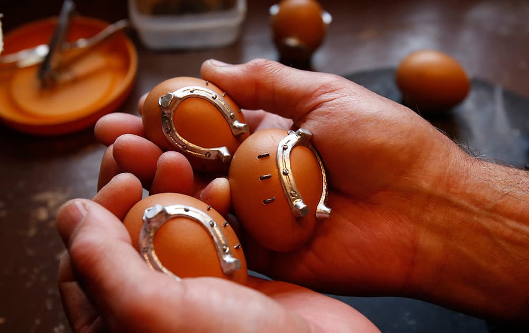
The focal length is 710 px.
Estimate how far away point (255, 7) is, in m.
0.61
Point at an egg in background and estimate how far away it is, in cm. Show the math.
Pixel: (431, 81)
Edge pixels: (396, 73), (470, 89)
Span in the image = sqrt((470 - 396)^2 + (89 - 73)^2) = 76 px
Physical span: about 5.1 cm
Depth = focal length * physical span / span in the image = 710 * 5.1 / 76 = 47.6 cm
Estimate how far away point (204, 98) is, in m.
0.34
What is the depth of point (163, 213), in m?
0.30
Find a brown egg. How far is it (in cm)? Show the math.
Pixel: (188, 238)
Edge pixels: (133, 207), (247, 273)
Span in the image = sqrt((247 - 133)^2 + (273 - 207)^2) = 132 px
Physical span: about 5.7 cm
Depth = focal length * physical span / span in the image = 710 * 5.7 / 132 = 30.7 cm
